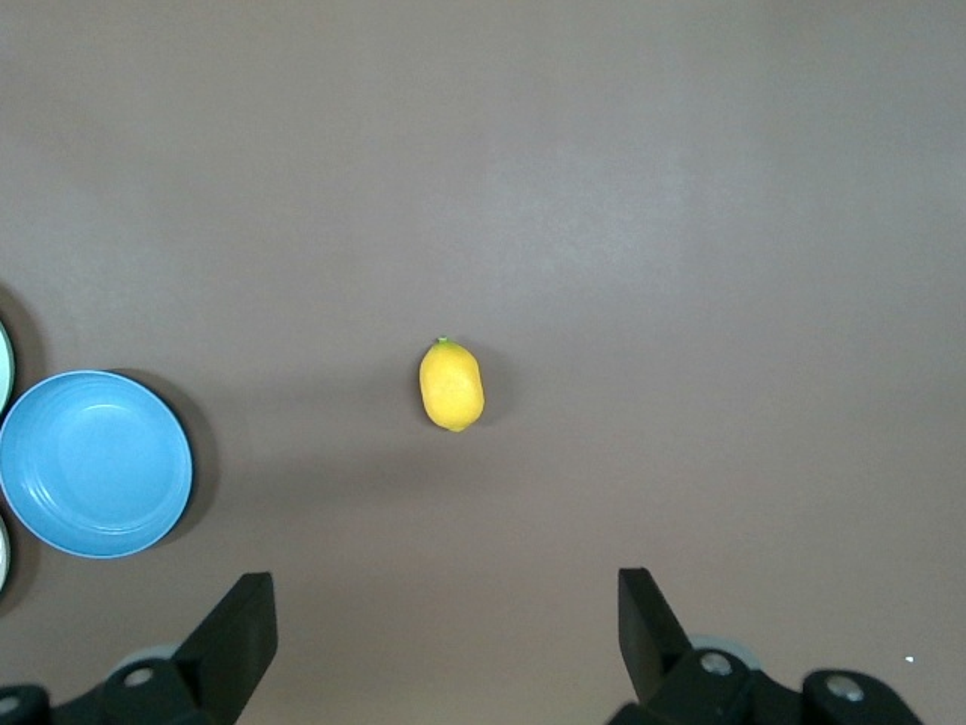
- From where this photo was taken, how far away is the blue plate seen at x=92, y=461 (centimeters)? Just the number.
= 61.0
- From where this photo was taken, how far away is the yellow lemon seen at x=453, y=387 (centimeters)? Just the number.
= 55.3
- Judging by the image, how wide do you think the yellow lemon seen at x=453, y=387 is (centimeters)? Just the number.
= 6.1
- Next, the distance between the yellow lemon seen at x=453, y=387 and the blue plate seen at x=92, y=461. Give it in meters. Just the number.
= 0.396
